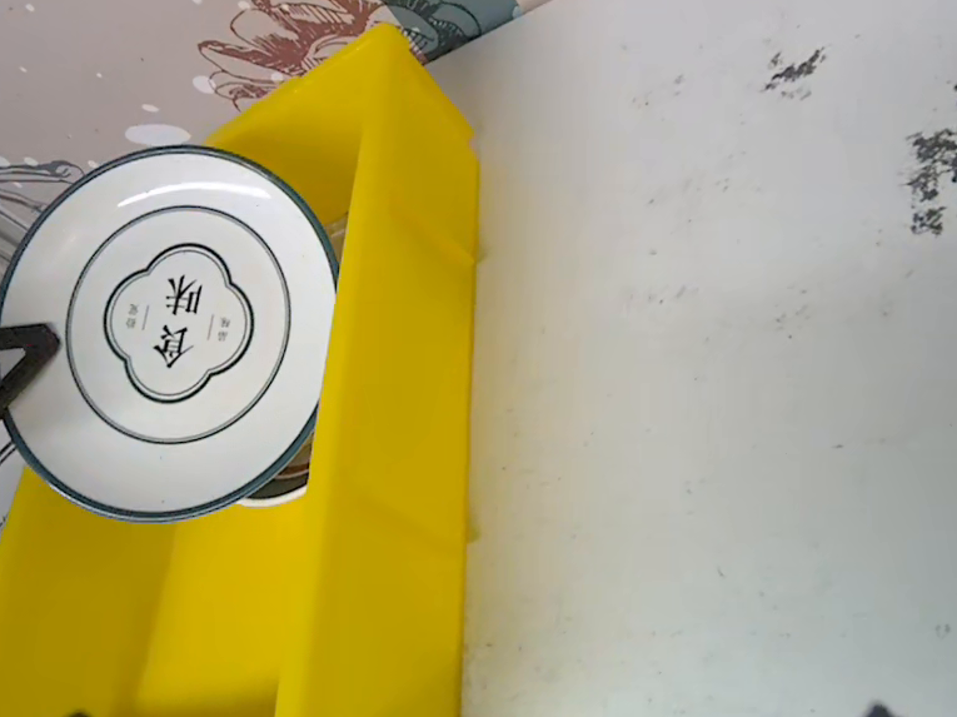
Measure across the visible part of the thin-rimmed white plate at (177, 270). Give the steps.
True size: about 18.0 cm
Opposite edges: (138, 521), (184, 148)
Size in the image = sqrt((184 - 138)^2 + (521 - 148)^2) = 376 px
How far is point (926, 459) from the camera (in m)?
0.276
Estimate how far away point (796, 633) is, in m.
0.274
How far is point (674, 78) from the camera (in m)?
0.444
